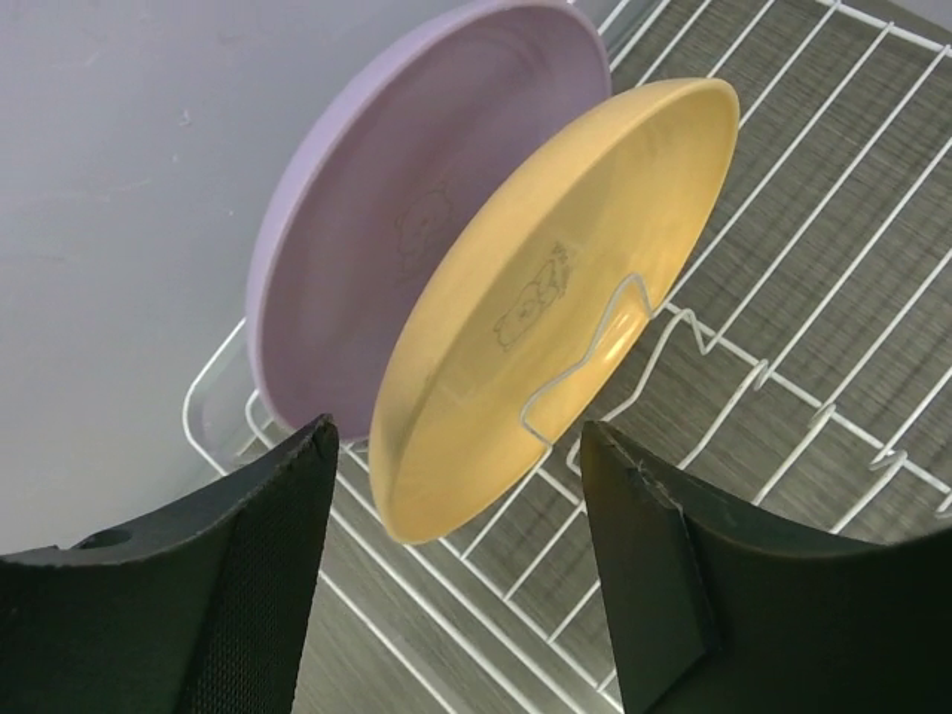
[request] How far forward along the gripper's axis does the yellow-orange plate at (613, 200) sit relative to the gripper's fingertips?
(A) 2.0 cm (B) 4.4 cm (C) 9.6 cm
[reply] C
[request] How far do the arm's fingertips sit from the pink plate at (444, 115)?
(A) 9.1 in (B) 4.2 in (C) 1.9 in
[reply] B
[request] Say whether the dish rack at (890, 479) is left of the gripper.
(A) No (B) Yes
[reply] A
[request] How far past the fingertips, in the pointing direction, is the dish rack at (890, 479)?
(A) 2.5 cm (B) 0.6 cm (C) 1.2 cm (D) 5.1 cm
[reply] D
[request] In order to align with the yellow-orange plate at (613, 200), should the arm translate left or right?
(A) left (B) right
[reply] B
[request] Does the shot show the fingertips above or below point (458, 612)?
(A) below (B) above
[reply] B
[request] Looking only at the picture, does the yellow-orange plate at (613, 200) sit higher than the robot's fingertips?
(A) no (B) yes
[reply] B
